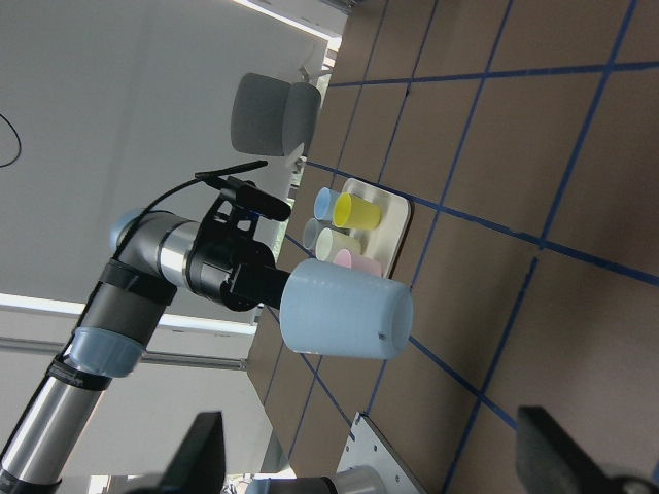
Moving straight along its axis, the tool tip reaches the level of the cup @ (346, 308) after 197 mm.
